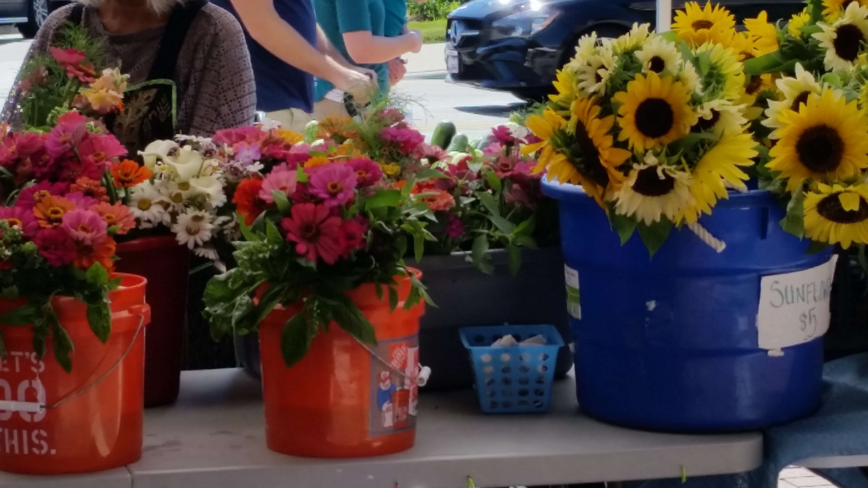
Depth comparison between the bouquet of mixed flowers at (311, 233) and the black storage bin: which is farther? Between the bouquet of mixed flowers at (311, 233) and the black storage bin, the greater distance from the camera belongs to the black storage bin.
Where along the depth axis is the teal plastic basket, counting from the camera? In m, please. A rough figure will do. The teal plastic basket appears at a camera distance of 3.5 m.
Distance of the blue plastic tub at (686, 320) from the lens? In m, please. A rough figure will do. The blue plastic tub at (686, 320) sits 3.3 m from the camera.
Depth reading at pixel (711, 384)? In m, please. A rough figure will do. The z-distance from the camera to pixel (711, 384) is 3.3 m.
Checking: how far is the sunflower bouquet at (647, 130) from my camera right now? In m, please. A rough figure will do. Looking through the camera, the sunflower bouquet at (647, 130) is about 3.1 m away.
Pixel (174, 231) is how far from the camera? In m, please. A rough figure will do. Along the camera's viewing axis, pixel (174, 231) is 3.5 m out.
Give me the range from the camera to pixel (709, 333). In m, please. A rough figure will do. From where the picture was taken, pixel (709, 333) is about 3.3 m away.
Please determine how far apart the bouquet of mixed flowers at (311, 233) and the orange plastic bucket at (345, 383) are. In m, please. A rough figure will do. A string stretched from the bouquet of mixed flowers at (311, 233) to the orange plastic bucket at (345, 383) would measure 0.3 m.
